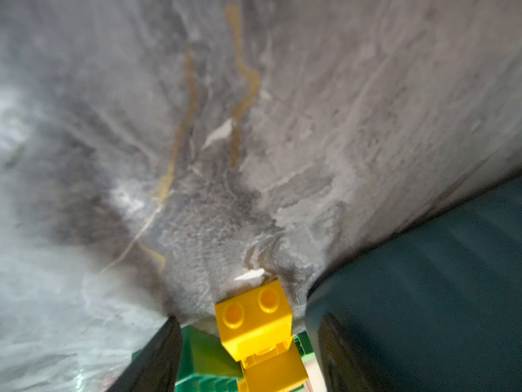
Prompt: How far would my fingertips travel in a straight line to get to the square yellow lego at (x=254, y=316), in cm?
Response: About 0.7 cm straight-line.

